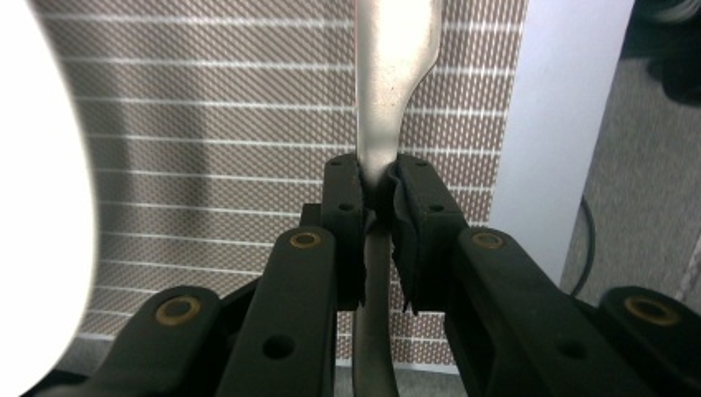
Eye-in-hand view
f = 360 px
The handle near (376,177) lies at roughly 4.0 in from the camera.
Looking at point (452,28) and point (328,210), the camera sits closer to point (328,210).
Of point (245,227) and point (215,27), nearest the camera position is point (215,27).
The 3D distance between point (328,210) and the handle near (376,177) comes to 1.0 in.
Relative to the camera, point (653,128) sits at a depth of 21.4 in.
